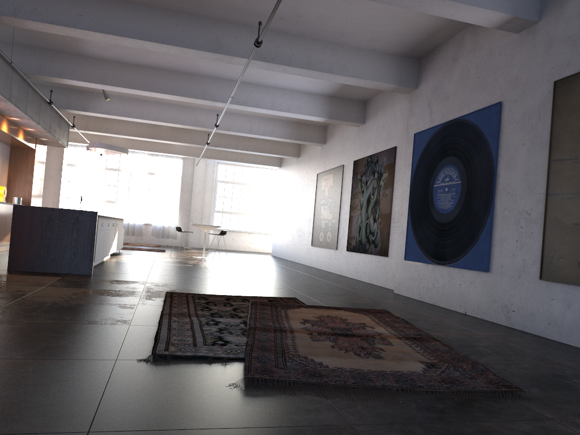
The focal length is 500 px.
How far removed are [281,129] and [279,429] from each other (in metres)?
12.1

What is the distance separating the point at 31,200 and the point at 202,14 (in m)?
7.63

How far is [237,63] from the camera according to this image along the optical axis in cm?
788

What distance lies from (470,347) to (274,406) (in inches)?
96.2

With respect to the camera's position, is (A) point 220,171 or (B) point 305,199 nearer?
(B) point 305,199

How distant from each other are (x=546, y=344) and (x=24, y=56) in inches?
390

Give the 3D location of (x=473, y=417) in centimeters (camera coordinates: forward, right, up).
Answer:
(251, 81, -95)

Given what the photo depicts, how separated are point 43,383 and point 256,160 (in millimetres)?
17190

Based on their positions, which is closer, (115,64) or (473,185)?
(473,185)

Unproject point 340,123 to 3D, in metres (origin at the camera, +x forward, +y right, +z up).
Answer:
(11.42, 0.65, 2.38)

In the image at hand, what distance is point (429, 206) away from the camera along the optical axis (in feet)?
25.2

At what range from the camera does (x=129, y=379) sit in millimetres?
2676

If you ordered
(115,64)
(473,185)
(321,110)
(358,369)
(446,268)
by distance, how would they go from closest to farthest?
(358,369) < (473,185) < (446,268) < (115,64) < (321,110)

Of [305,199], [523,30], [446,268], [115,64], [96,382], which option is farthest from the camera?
[305,199]

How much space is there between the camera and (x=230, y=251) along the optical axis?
20714 millimetres

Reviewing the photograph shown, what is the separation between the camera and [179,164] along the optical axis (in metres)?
21.2

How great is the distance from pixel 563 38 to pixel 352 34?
128 inches

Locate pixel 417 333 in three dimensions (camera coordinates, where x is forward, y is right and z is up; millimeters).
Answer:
(4582, 973, -958)

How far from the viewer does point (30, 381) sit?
8.23 feet

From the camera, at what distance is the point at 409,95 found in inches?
342

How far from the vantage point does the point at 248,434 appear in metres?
2.08

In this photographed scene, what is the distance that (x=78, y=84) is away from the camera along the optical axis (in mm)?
9901

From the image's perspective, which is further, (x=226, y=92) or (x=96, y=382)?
(x=226, y=92)
